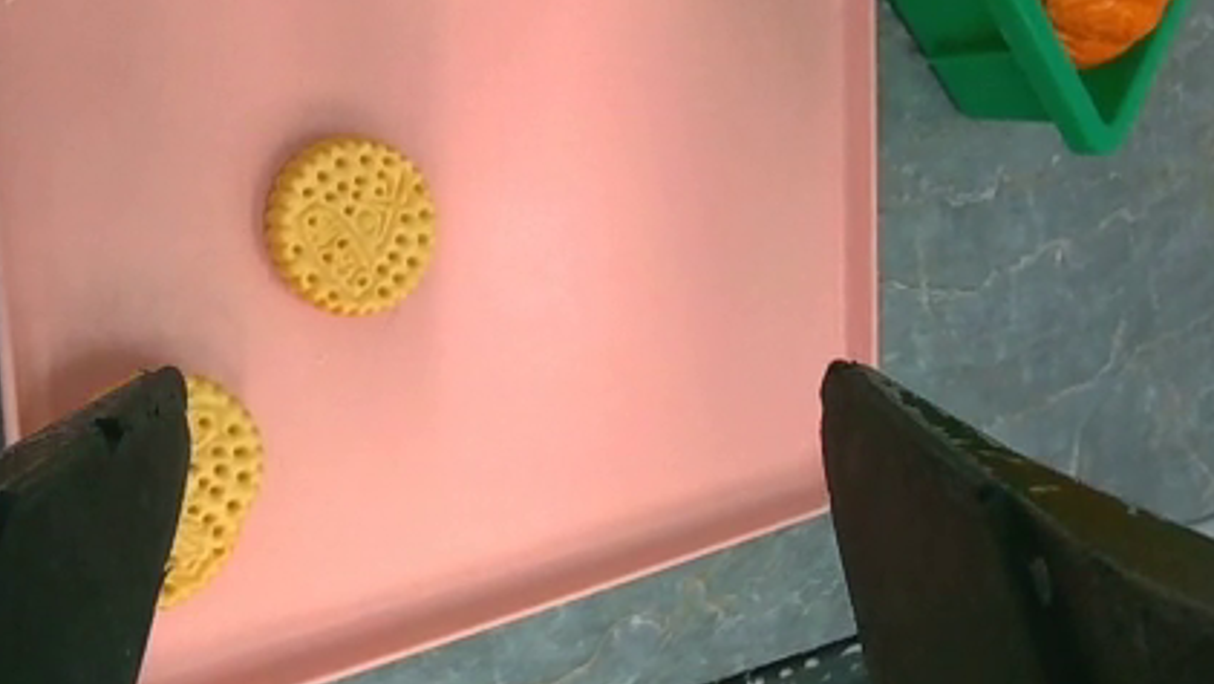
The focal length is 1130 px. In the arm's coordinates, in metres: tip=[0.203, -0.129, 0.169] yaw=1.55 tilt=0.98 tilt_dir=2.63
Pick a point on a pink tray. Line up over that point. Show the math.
Pink tray: pixel (624, 76)
Where the gripper would land: (139, 308)
Offset right in the picture ~ 0.155 m
Offset up in the picture ~ 0.065 m
Picture right, in the arm's axes = (cos(yaw), sin(yaw)) = (cos(1.55), sin(1.55)) = (0.021, 1.000)
Picture up, in the arm's axes = (-sin(yaw), cos(yaw)) = (-1.000, 0.021)
Move = offset right * picture right + offset up * picture up = 0.155 * (0.021, 1.000) + 0.065 * (-1.000, 0.021) = (-0.062, 0.156) m
Goal = tip + move = (0.203, -0.129) + (-0.062, 0.156) = (0.141, 0.027) m
Length of the move = sqrt((-0.062)**2 + 0.156**2) = 0.168 m
Already lined up (within 0.02 m)? 0.168 >= 0.02, so no
